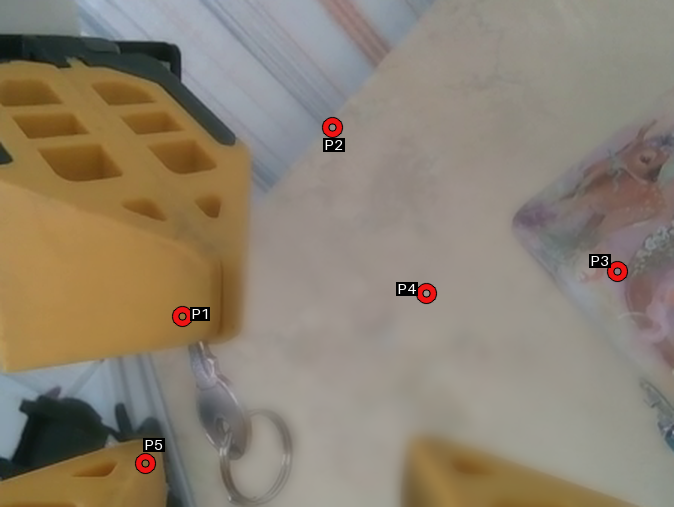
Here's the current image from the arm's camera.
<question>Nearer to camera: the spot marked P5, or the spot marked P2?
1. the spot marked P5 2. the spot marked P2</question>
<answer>1</answer>
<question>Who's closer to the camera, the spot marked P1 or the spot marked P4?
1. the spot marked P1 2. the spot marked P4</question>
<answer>1</answer>
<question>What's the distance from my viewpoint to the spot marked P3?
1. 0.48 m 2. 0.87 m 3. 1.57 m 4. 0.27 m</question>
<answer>4</answer>
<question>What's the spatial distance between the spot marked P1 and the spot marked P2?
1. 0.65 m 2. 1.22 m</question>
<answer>1</answer>
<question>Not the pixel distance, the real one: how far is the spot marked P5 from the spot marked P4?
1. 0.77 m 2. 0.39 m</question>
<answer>2</answer>
